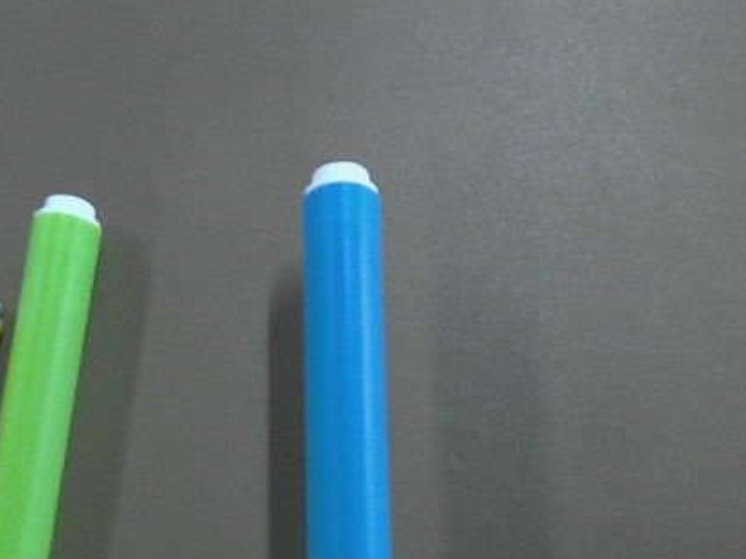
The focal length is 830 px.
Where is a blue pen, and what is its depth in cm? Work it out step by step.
Location: (346, 403)
Opposite edges: (308, 459), (387, 458)
Apparent span = sqrt((387 - 308)^2 + (459 - 458)^2) = 79 px
Actual span ≈ 1.4 cm
Depth = focal length * actual span / apparent span = 830 * 1.4 / 79 = 14.7 cm
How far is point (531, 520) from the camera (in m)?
0.18
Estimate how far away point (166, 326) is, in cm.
19.4
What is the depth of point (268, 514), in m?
0.18
